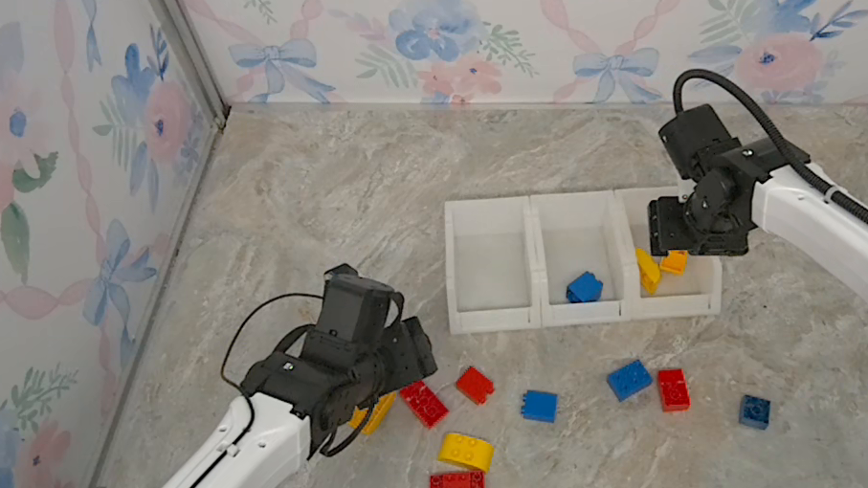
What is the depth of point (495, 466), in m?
0.86
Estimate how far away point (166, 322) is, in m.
0.98
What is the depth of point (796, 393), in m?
0.92
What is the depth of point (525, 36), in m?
1.16
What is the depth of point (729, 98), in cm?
125.9
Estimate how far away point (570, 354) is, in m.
0.95
